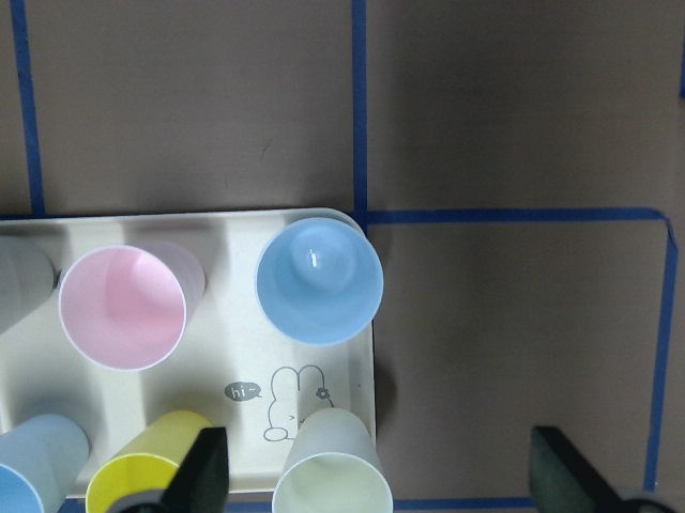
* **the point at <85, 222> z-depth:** 14 in
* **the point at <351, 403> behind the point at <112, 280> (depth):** 2 in
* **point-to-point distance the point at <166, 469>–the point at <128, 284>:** 5 in
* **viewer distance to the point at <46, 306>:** 15 in
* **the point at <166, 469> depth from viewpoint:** 14 in
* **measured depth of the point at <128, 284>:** 14 in
